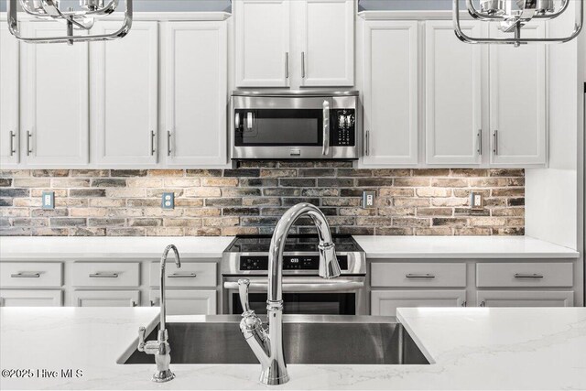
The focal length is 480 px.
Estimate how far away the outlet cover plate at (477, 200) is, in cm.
326.0
